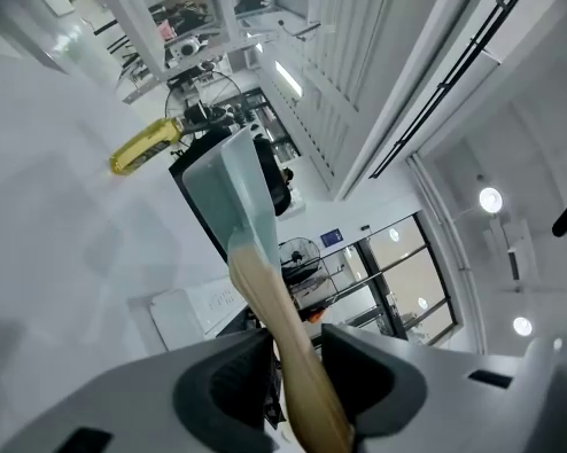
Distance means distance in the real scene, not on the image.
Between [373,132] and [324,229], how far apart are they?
2.26m

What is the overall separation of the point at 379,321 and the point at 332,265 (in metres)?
1.82

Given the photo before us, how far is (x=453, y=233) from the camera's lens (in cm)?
303.5

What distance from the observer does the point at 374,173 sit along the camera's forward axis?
3.68m

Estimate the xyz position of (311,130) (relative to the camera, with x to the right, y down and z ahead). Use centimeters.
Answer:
(62.6, -226.4, 379.0)

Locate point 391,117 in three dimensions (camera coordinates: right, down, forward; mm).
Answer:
(1141, -1213, 1534)

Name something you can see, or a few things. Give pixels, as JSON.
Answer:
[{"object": "pan", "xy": [235, 198]}, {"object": "handle", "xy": [289, 343]}]

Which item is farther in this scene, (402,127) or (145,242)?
(402,127)

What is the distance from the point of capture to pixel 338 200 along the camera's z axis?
3.80 metres

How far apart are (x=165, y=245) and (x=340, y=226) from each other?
3653mm

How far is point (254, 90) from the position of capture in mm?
4998

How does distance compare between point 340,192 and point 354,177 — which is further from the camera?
point 340,192

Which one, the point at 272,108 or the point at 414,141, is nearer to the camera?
the point at 414,141

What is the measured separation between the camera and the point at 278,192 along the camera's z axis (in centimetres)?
79.7

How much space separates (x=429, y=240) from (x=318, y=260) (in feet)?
10.26

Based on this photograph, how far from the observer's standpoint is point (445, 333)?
310.8 centimetres

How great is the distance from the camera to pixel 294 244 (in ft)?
11.64

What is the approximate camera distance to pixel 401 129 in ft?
5.42
